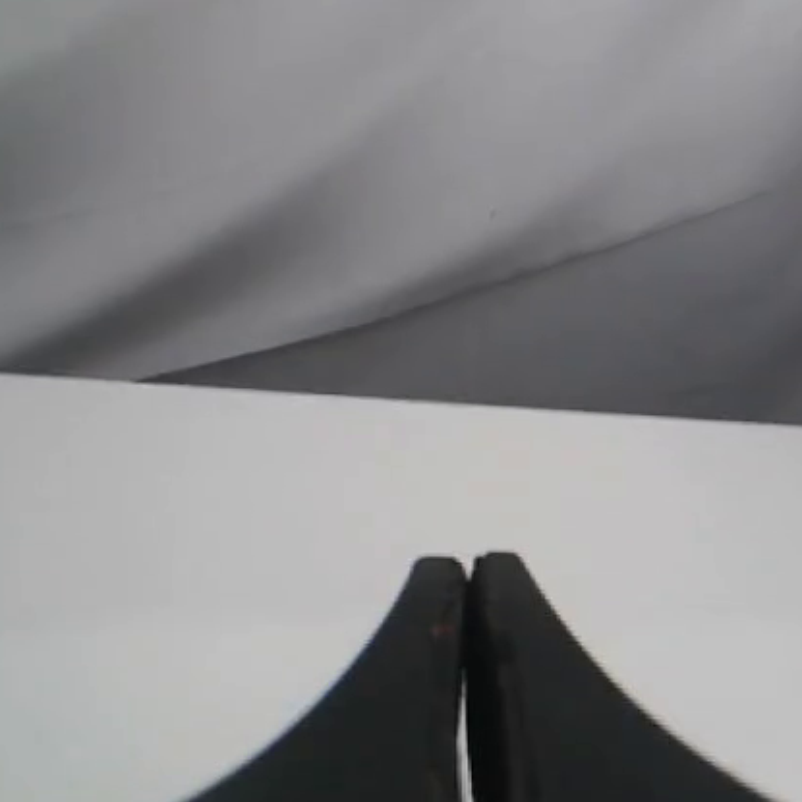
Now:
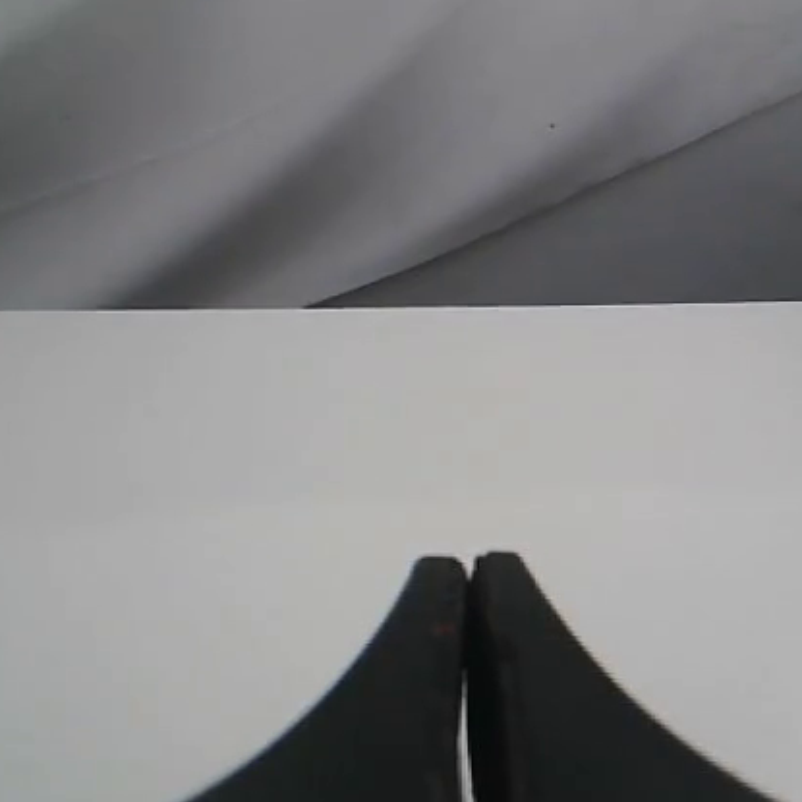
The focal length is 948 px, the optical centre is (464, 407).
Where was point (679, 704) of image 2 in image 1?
out of view
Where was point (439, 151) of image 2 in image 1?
[384, 226]
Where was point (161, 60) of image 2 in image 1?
[114, 115]
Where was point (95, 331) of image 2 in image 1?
[24, 402]
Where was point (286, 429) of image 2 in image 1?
[208, 536]
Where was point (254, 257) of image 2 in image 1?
[190, 307]
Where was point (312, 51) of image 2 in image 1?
[267, 122]
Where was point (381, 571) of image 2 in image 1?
[286, 709]
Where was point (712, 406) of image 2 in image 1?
[614, 539]
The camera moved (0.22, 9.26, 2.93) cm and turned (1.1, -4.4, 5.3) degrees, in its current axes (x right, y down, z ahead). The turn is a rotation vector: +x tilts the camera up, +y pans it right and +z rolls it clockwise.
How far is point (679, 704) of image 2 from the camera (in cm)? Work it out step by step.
Same point in image 1: out of view, so can't triangulate
Depth ≈ 40.3 cm
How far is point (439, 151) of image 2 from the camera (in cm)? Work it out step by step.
Same point in image 1: (384, 226)
Lens distortion: small
With the camera's turn undone = (384, 226) rotated by (-1.1, 4.4, -5.3) degrees = (442, 250)
Shift in y = 250 - 151 = 99 px
Pixels from centre = 250 - 407 = -157 px
Depth = (focal length * move down - pixels from centre * move ahead) / shift = (948 * 9.26 - (-157) * 2.93) / 99 = (8778.48 - (-460.01)) / 99 = 9238.49 / 99 = 93.3 cm
